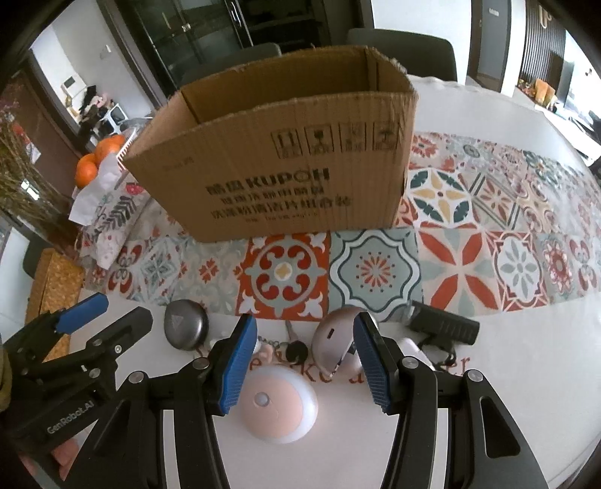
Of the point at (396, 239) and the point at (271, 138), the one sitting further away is the point at (396, 239).
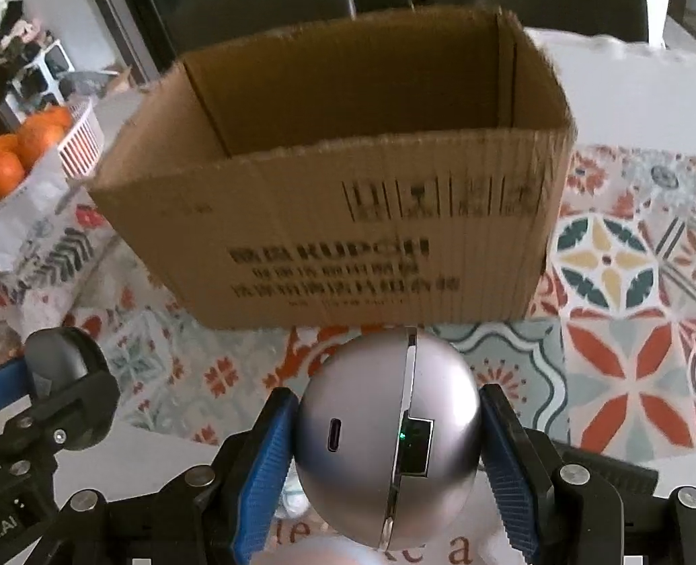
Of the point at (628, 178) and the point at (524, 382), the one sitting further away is the point at (628, 178).
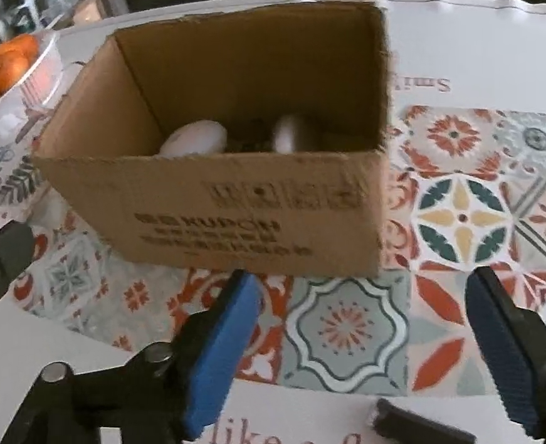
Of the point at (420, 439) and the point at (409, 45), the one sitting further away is the point at (409, 45).
